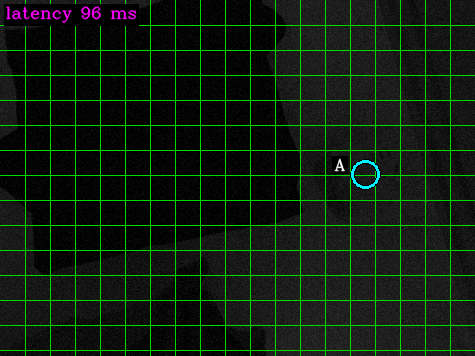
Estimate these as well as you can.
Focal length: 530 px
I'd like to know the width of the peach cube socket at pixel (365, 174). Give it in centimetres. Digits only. 7.5
